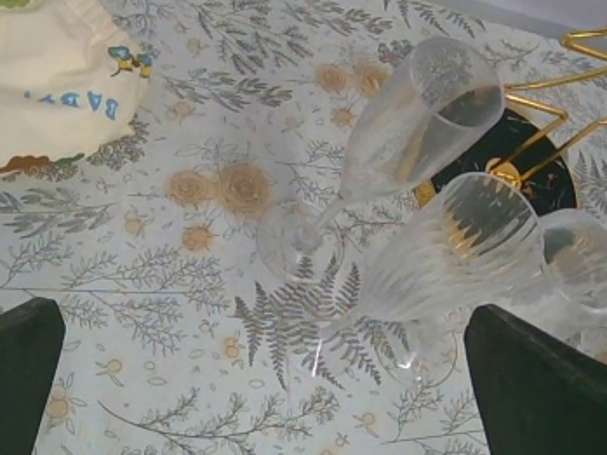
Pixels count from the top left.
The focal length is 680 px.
Which has the lower depth value, the spot at pixel (x=58, y=348) or the spot at pixel (x=472, y=92)?
The spot at pixel (x=58, y=348)
the camera and the spot at pixel (x=58, y=181) more than 20 cm apart? Answer yes or no.
Yes
Does the spot at pixel (x=345, y=219) appear closer to the camera than the spot at pixel (x=529, y=407) in this picture? Answer yes or no.
No
Less than 90 cm from the camera: is that where the spot at pixel (x=517, y=65) is? Answer yes or no.
Yes
Compute the depth of the spot at pixel (x=306, y=372) in camera coordinates. [centimeters]
47 cm
